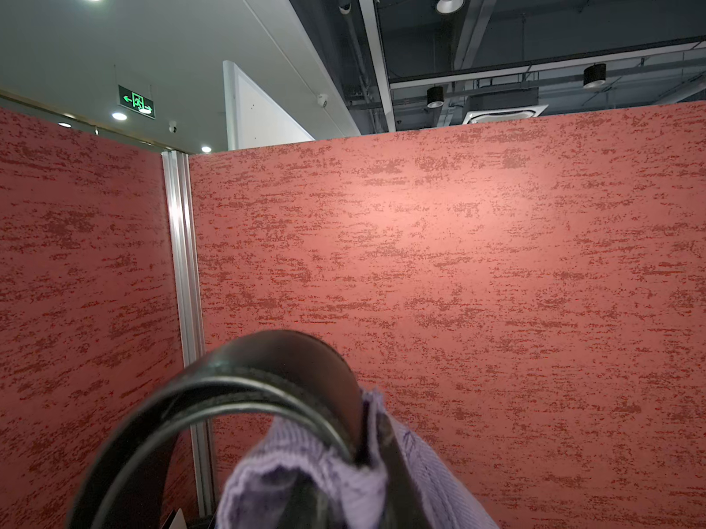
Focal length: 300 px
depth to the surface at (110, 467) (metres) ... 0.084
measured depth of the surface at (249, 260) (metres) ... 0.609
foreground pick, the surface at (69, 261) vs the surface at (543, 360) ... surface at (69, 261)
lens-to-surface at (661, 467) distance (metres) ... 0.519
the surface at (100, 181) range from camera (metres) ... 0.472
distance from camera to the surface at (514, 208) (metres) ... 0.503
